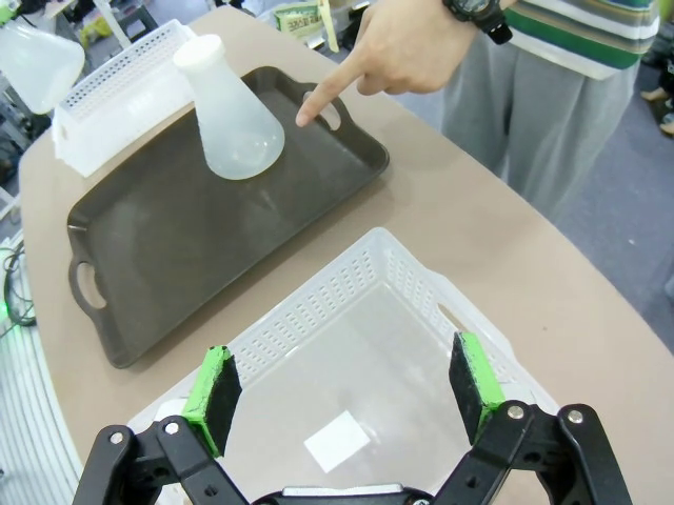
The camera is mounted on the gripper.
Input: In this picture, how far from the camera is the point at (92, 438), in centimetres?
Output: about 35.3 centimeters
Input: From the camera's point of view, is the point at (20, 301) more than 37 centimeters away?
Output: yes
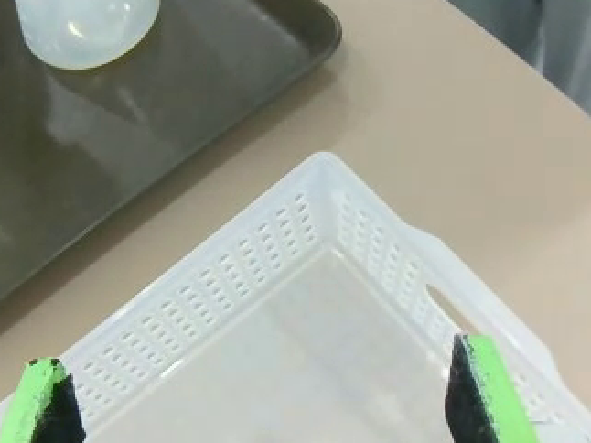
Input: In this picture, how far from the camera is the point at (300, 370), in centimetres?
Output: about 35.4 centimeters
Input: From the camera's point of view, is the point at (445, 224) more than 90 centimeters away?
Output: no
